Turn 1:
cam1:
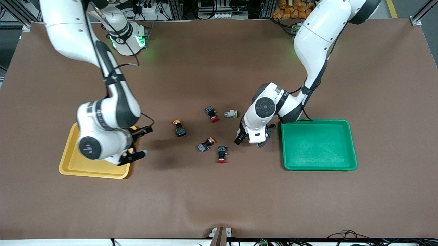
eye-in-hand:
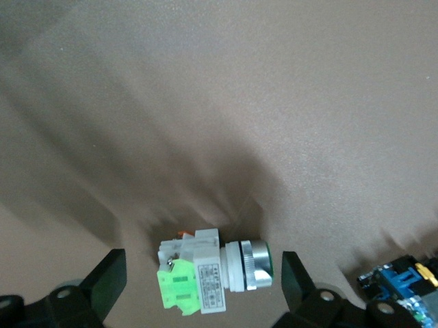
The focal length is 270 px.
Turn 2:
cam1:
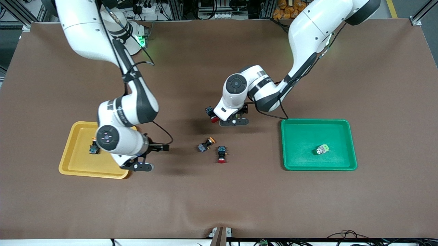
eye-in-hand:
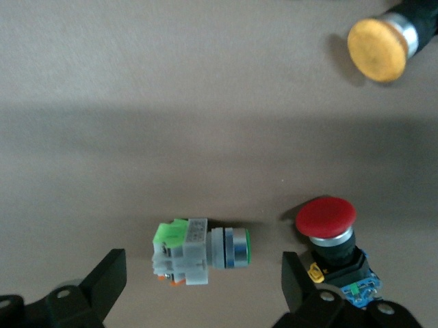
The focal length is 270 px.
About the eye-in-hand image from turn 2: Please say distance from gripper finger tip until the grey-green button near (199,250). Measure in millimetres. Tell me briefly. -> About 11 millimetres from the grey-green button near (199,250).
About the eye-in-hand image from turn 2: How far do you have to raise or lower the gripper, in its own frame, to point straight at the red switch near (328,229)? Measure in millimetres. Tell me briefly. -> Moving 22 millimetres up aligns it.
